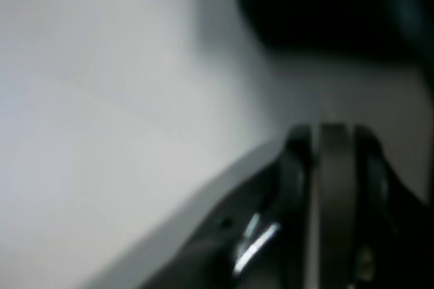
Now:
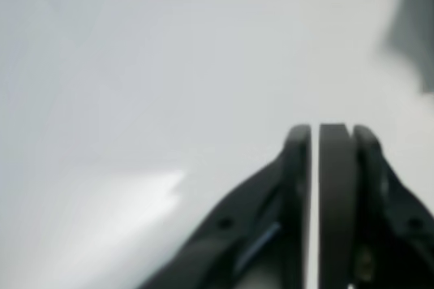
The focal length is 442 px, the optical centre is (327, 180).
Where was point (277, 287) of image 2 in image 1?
on the gripper
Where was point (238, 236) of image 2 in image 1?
on the gripper
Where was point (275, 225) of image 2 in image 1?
on the gripper
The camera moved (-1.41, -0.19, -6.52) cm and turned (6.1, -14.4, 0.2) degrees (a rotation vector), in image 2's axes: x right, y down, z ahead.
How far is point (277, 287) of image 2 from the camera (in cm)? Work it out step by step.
In image 1: it moves with the camera, so can't triangulate
Estimated depth ≈ 9.6 cm
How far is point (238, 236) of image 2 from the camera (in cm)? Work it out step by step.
In image 1: it moves with the camera, so can't triangulate
Estimated depth ≈ 8.1 cm
